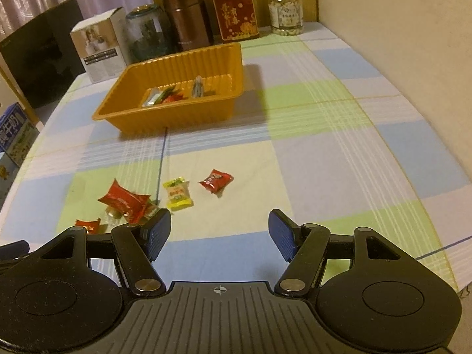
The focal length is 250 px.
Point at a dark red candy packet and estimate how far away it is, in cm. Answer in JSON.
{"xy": [217, 180], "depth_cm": 31.9}
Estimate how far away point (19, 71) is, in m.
0.753
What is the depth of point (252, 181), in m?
0.323
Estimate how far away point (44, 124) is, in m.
0.966
